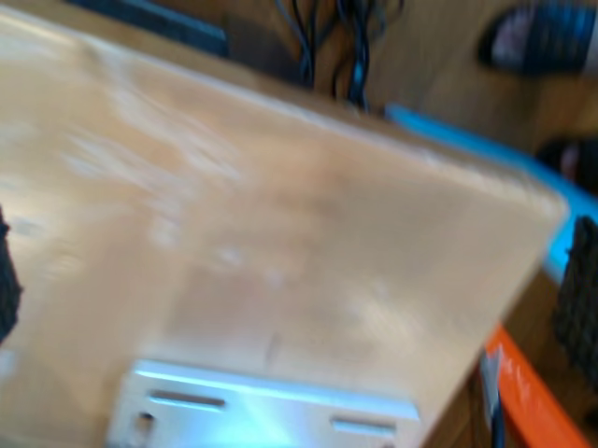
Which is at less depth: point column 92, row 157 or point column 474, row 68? point column 92, row 157
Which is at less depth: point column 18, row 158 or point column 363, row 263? point column 18, row 158
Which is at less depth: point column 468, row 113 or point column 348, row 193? point column 348, row 193
